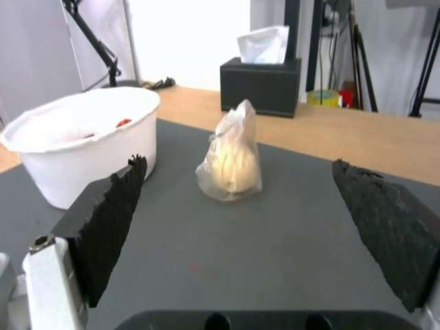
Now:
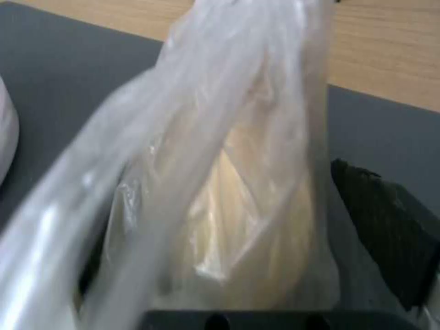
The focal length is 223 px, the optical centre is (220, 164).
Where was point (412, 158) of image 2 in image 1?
[300, 168]
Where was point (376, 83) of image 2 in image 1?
[298, 149]
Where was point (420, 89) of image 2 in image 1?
[315, 151]
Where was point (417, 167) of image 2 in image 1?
[301, 170]
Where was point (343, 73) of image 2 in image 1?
[286, 145]
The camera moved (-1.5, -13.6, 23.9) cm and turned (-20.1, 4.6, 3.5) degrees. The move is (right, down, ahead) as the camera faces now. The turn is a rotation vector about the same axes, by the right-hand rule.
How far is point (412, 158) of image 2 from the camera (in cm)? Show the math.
Same point in image 1: (300, 168)
Lens distortion: small
Corrected for the turn = (300, 168) rotated by (20.1, -4.6, -3.5) degrees = (282, 83)
Parallax in x = 282 - 412 = -130 px
Pixels from centre = 282 - 220 = 62 px
Depth = (focal length * move right - pixels from centre * move ahead) / parallax = (223 * (-1.5) - 62 * 23.9) / (-130) = (-334.5 - 1481.8) / (-130) = -1816.3 / (-130) = 14.0 cm
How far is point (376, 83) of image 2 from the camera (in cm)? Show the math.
Same point in image 1: (298, 149)
Lens distortion: small, but non-square pixels can throw off triangulation
Depth by eye ≈ 18.7 cm
